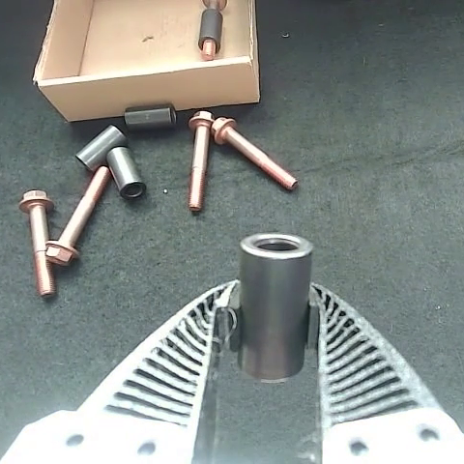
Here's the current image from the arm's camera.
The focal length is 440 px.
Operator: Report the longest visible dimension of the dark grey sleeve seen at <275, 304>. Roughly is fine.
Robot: 42 millimeters
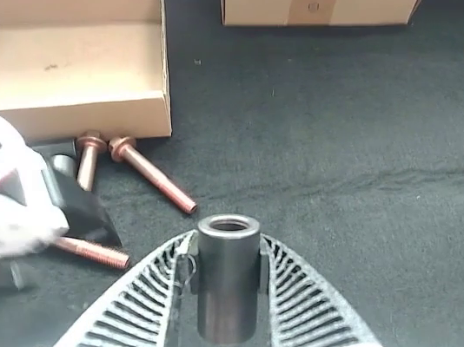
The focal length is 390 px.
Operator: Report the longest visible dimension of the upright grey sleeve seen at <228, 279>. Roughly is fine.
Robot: 40 millimeters
